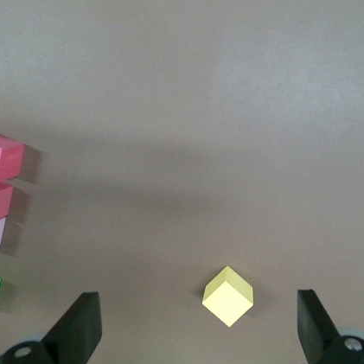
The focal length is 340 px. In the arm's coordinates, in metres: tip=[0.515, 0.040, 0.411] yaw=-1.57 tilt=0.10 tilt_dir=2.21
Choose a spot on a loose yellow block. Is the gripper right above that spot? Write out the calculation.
Loose yellow block: at (228, 296)
Spot straight below the gripper: (233, 166)
Gap right in the picture ≈ -0.006 m
Gap up in the picture ≈ -0.211 m
Picture right, in the arm's axes = (cos(yaw), sin(yaw)) = (cos(-1.57), sin(-1.57)) = (0.001, -1.000)
Picture up, in the arm's axes = (-sin(yaw), cos(yaw)) = (1.000, 0.001)
Move = gap right × picture right + gap up × picture up = -0.006 × (0.001, -1.000) + (-0.211) × (1.000, 0.001) = (-0.211, 0.006) m
Goal = tip + move = (0.515, 0.040) + (-0.211, 0.006) = (0.304, 0.046) m
Distance to move = √((-0.211)² + 0.006²) = 0.211 m
Lined up (within 0.02 m)? 0.211 ≥ 0.02, so no
